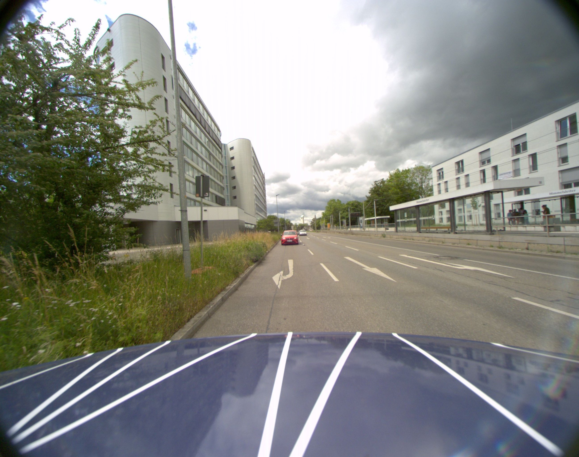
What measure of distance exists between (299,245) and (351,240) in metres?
6.86

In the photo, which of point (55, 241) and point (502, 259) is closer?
point (55, 241)

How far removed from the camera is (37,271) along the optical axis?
4.21 meters

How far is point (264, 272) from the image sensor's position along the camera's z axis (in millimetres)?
7941

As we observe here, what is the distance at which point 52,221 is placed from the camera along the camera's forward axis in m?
4.48

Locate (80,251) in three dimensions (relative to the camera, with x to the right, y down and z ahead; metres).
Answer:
(-5.08, 0.50, 4.92)

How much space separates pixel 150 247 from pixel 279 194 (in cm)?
2271

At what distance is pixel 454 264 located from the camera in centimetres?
768

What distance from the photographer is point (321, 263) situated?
348 inches

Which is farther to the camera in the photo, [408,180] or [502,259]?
[408,180]

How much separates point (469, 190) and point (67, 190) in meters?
16.9

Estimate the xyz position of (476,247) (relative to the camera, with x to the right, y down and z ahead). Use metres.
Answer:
(10.15, 0.90, 11.08)

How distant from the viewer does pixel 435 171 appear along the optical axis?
147ft

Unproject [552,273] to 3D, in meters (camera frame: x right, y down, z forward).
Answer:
(7.63, 1.23, 5.93)

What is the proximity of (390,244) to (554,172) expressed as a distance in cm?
2761

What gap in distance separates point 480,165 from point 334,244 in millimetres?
35161

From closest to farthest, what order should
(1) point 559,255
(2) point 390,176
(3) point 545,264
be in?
(3) point 545,264, (1) point 559,255, (2) point 390,176

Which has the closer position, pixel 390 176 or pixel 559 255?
pixel 559 255

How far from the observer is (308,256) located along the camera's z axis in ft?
37.2

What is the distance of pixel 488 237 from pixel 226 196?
6723 centimetres

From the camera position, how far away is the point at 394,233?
20.7 m

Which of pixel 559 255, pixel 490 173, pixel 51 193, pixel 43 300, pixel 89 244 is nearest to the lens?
pixel 43 300

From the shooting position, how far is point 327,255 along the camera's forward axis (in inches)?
432
